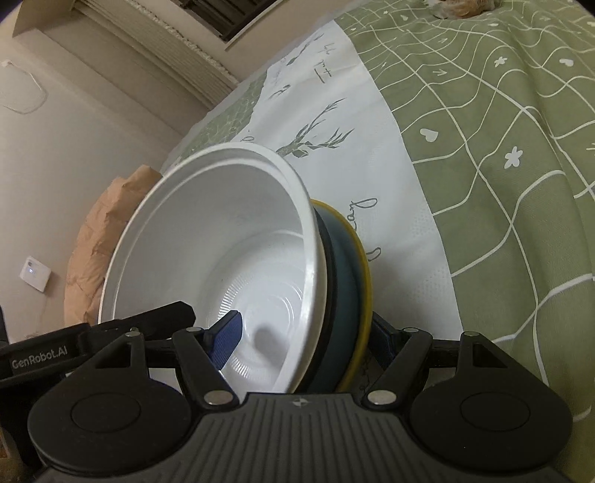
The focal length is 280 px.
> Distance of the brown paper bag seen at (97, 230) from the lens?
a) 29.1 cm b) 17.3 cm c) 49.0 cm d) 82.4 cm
d
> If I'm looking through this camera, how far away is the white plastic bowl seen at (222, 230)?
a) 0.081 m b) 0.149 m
b
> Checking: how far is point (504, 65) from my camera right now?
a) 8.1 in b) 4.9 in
b
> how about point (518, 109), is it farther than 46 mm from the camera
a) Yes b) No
a
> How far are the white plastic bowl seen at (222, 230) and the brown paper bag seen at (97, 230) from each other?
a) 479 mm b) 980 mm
b
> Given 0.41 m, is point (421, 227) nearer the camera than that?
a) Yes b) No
a
